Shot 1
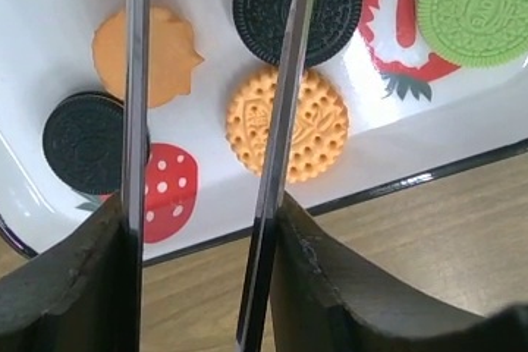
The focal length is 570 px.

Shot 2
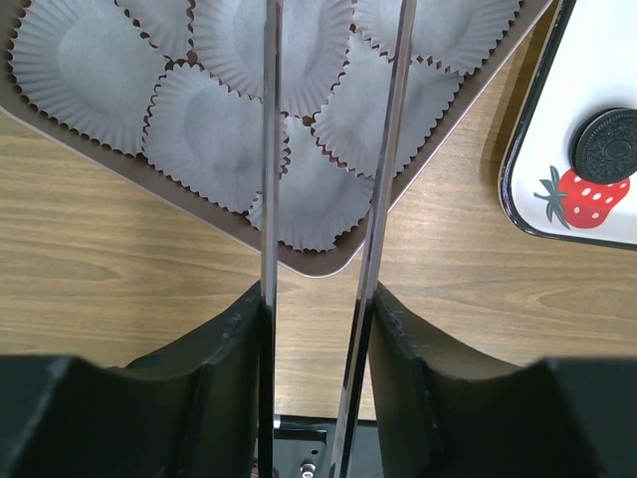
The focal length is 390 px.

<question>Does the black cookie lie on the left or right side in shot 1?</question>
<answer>left</answer>
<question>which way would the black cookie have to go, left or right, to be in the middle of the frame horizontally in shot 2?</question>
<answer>left</answer>
